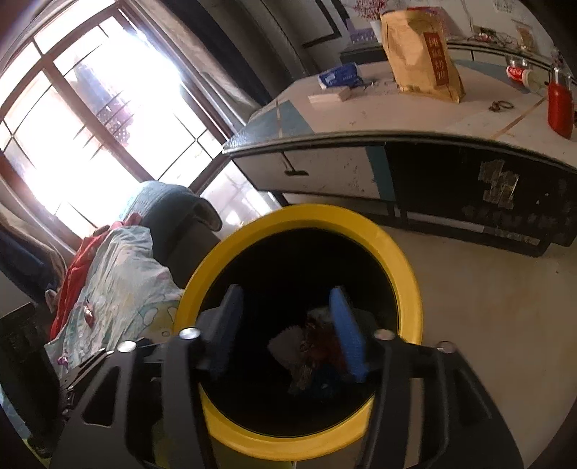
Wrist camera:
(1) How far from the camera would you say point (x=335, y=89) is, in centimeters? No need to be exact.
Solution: Its depth is about 63 centimeters.
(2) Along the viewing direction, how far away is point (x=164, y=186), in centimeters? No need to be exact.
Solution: Depth: 92 centimeters.
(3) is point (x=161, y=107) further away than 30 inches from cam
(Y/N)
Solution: Y.
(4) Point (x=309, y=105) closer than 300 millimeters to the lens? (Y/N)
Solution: N.
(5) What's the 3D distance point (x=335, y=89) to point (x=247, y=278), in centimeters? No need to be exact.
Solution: I get 69 centimeters.
